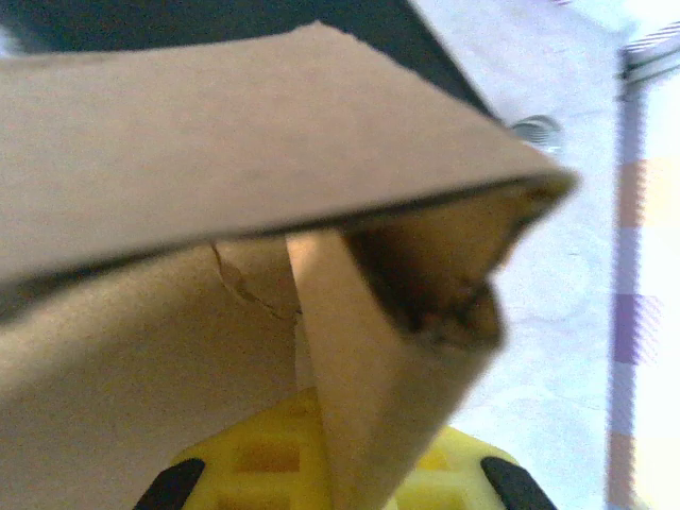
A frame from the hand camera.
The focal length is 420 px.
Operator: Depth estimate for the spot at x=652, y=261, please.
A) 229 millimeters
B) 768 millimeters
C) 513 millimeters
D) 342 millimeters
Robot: C
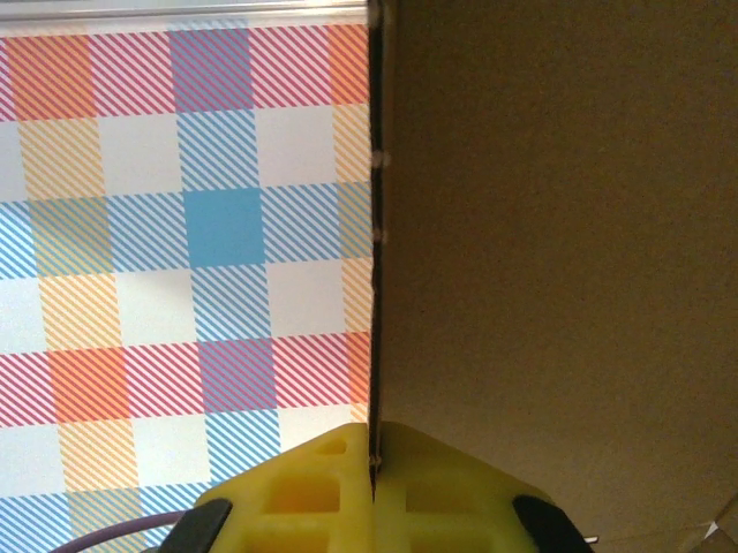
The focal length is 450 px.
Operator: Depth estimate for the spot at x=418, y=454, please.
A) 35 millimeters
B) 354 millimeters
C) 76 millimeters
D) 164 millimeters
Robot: C
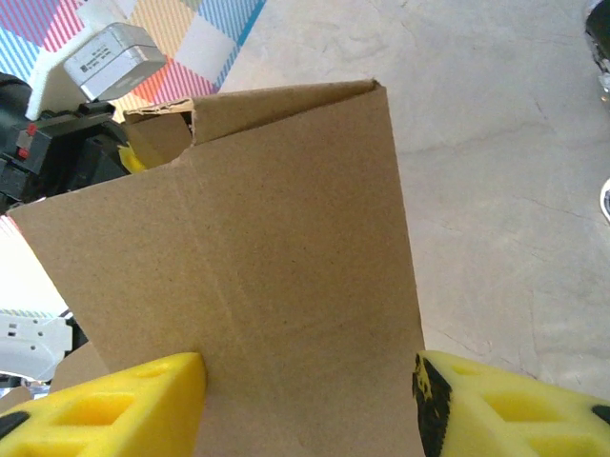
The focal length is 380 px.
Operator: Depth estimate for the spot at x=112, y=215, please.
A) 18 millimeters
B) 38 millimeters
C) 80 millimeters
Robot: C
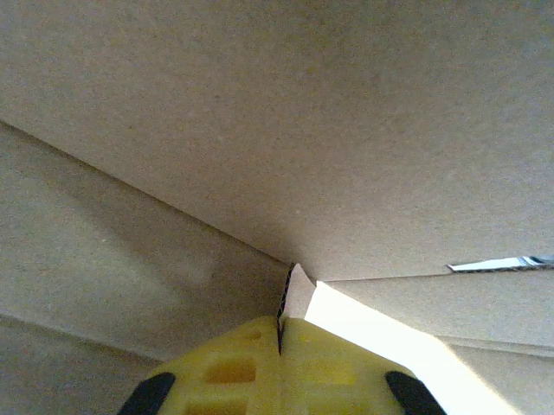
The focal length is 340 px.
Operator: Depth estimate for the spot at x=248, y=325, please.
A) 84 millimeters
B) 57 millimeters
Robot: A
